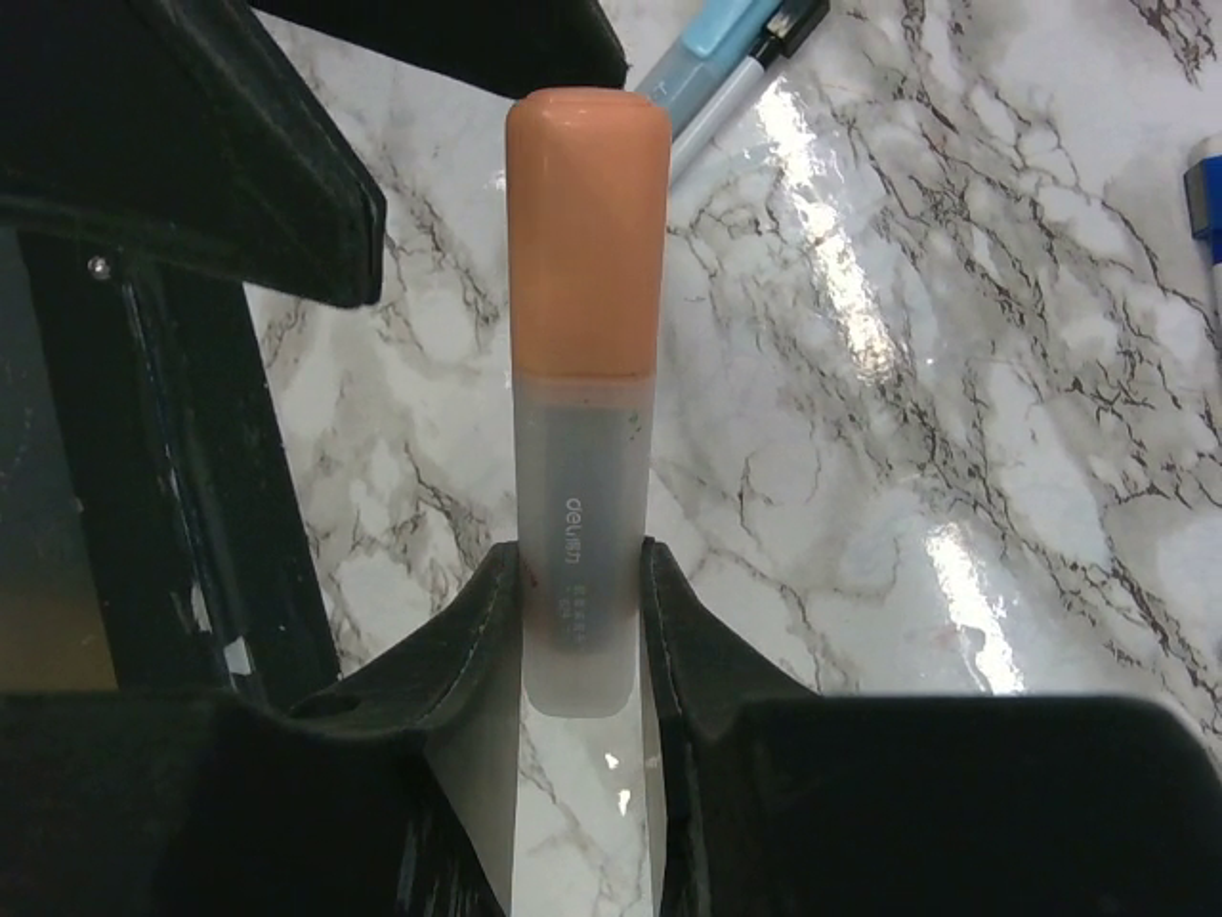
<question>The highlighter pen located at (587,151) — how wide is it in reality in cm? Number only.</question>
<answer>2.2</answer>
<question>depth from camera for the highlighter pen located at (587,151)
Use cm. Number only.</question>
<answer>10.1</answer>
